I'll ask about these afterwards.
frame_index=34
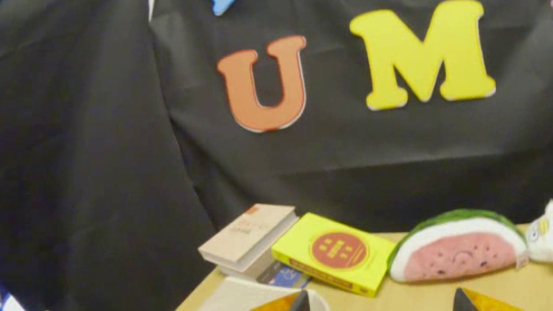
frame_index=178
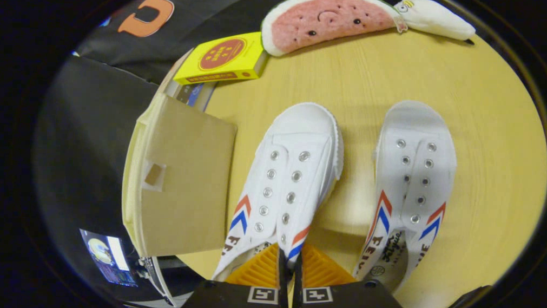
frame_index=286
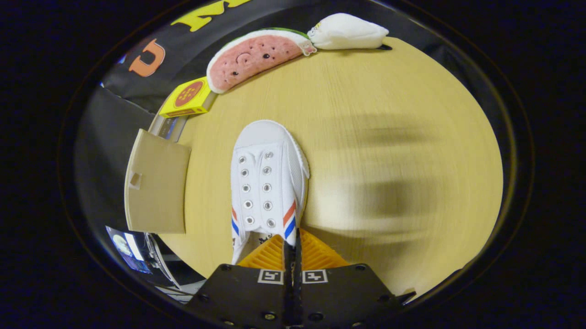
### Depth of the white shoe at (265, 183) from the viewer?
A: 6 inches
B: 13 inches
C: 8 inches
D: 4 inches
A

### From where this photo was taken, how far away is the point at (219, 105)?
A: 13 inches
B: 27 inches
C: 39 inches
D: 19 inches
A

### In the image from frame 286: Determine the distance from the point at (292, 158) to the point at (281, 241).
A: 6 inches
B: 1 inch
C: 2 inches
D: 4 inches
D

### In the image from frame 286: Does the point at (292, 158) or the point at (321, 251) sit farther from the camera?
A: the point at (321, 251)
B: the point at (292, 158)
B

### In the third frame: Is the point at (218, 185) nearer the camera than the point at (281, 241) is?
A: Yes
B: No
B

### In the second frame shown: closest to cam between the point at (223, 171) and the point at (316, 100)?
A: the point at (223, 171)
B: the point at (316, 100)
B

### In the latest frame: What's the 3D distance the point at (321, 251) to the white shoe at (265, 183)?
3 inches.

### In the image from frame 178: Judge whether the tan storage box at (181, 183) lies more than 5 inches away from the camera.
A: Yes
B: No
A

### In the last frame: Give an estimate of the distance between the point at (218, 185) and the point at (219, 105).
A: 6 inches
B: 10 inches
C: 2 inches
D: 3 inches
B

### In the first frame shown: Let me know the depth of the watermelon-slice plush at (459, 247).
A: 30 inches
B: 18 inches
B

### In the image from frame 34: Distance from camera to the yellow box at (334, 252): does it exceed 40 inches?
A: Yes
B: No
B

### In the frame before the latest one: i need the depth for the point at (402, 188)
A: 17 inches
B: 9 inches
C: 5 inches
C

